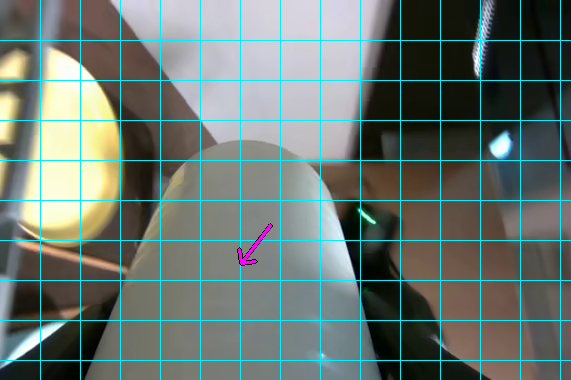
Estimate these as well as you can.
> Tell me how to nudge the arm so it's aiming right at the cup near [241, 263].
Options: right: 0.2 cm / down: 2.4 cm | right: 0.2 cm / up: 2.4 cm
right: 0.2 cm / up: 2.4 cm
